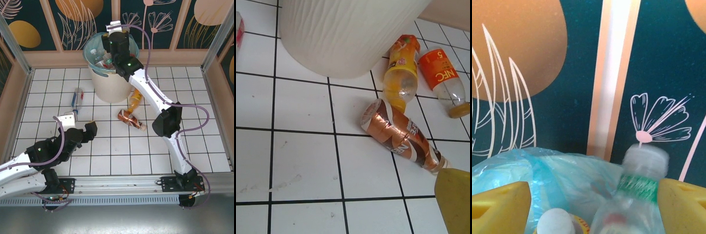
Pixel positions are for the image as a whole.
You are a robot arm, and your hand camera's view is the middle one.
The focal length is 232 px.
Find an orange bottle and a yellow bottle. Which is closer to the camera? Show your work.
Orange bottle: at (442, 78), depth: about 48.0 cm
Yellow bottle: at (400, 73), depth: about 43.4 cm
Depths: 43.4 < 48.0
Closer: yellow bottle
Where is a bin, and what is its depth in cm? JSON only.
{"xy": [354, 6], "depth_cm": 30.3}
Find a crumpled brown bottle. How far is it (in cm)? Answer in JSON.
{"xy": [401, 137], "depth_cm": 35.0}
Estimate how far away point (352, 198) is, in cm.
32.2
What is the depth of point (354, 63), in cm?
40.7
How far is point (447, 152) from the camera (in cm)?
42.8
